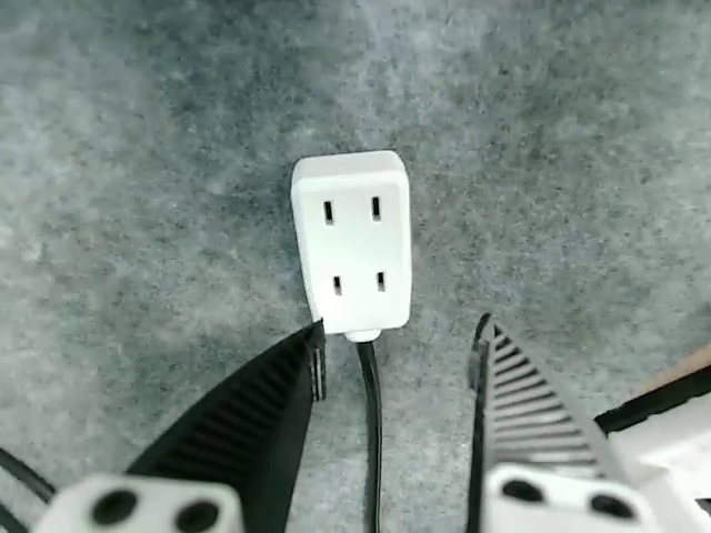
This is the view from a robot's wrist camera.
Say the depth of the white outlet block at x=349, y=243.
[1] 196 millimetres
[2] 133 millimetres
2
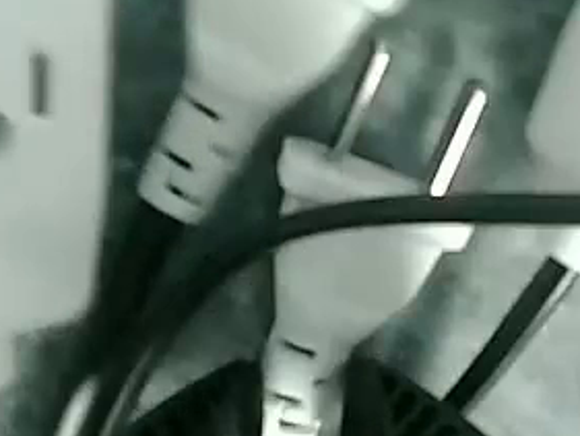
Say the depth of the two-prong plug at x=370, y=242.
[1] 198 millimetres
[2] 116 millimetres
2
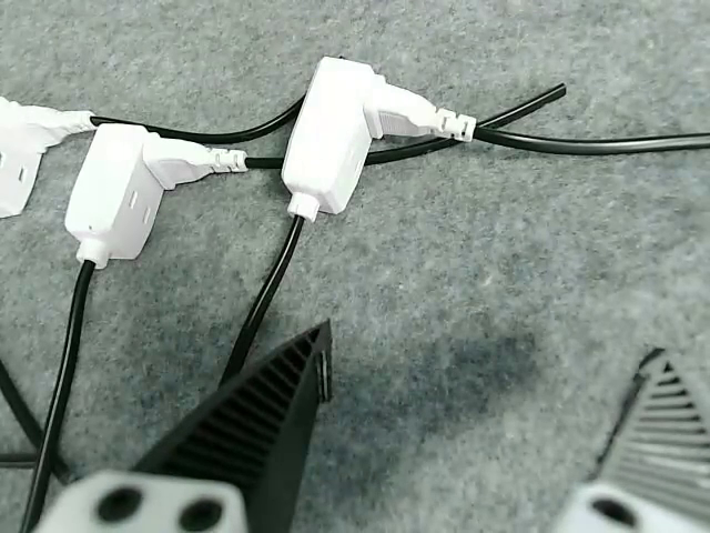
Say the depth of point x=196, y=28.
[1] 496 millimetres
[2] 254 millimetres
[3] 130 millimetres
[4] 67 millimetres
2
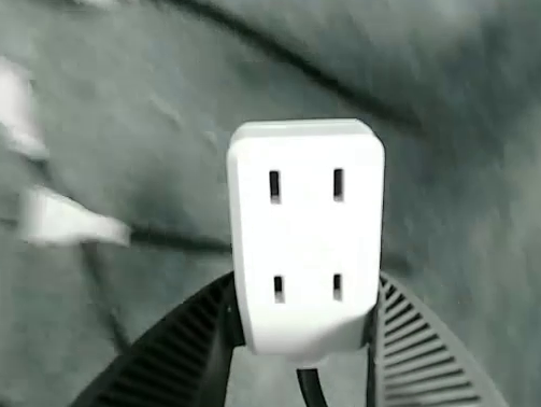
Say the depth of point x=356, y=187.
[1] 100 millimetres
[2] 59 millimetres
1
